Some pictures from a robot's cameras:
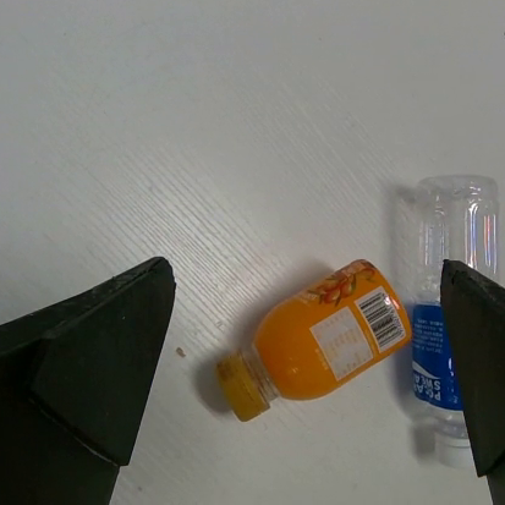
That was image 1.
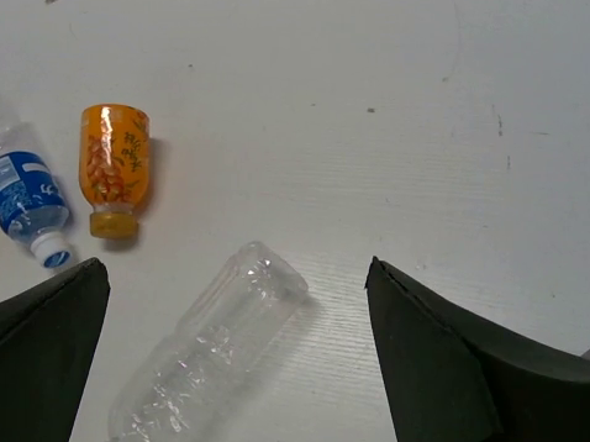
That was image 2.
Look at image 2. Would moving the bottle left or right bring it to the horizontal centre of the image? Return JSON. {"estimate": "right"}
